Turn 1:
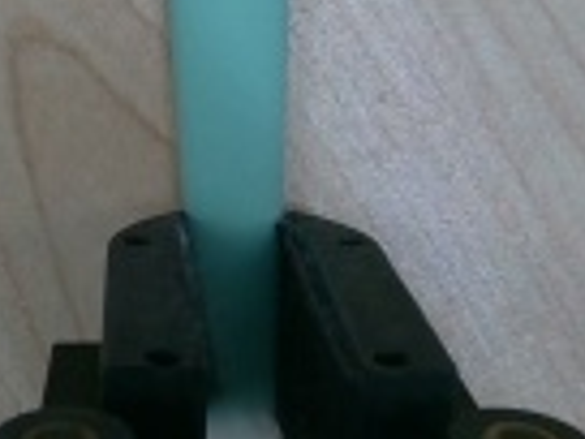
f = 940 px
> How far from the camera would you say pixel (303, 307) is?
8.3 centimeters
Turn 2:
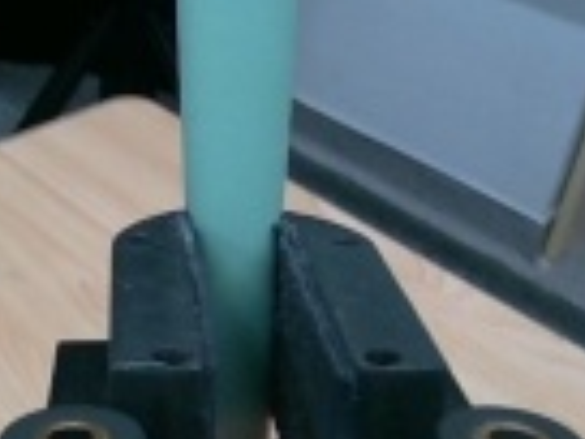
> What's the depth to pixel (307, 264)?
9.4 centimeters
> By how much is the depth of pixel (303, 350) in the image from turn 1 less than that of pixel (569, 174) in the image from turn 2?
154.0 centimeters
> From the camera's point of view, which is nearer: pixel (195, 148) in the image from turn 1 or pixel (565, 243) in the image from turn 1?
pixel (195, 148) in the image from turn 1
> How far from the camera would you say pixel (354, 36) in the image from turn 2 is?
178.4 centimeters
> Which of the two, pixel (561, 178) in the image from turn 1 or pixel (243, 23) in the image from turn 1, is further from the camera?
pixel (561, 178) in the image from turn 1
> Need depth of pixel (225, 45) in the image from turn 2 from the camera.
8.9 centimeters
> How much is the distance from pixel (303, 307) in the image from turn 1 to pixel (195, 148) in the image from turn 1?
2.0 centimeters
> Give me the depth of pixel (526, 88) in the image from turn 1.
11.3 centimeters
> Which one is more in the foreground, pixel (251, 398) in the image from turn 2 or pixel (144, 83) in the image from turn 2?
pixel (251, 398) in the image from turn 2
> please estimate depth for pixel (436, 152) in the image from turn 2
176.5 centimeters
